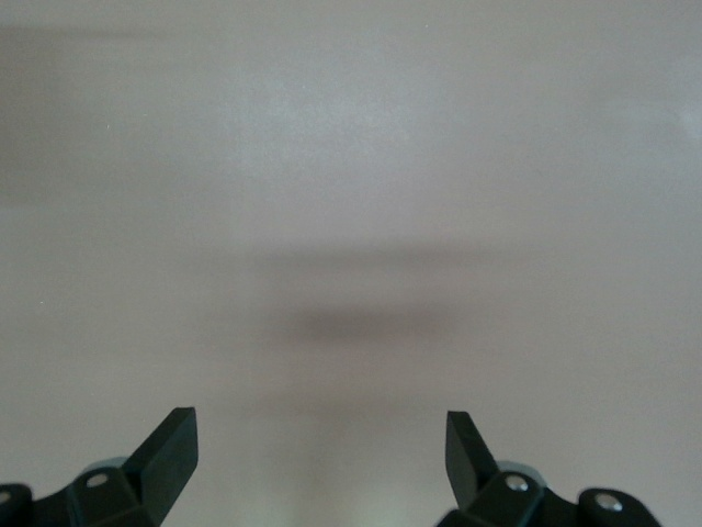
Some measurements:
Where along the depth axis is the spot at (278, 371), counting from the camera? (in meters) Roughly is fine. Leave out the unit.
0.57

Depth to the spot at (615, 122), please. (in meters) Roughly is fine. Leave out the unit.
0.52

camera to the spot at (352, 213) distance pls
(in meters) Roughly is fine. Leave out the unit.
0.54

